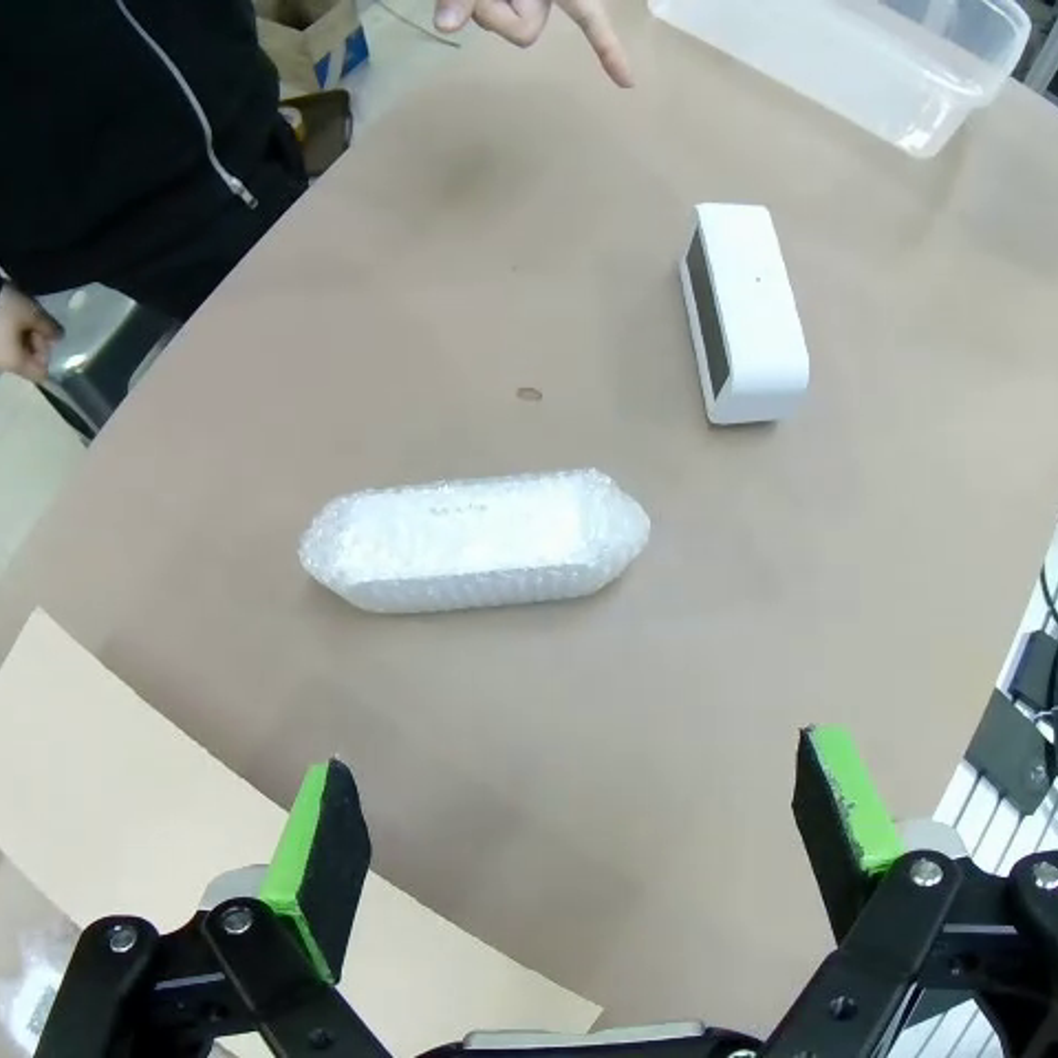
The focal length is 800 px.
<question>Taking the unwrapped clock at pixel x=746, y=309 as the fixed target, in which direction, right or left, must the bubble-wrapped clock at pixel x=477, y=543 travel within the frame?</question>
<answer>right</answer>
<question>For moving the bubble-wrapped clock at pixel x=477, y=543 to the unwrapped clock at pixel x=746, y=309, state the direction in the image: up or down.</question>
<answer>up</answer>
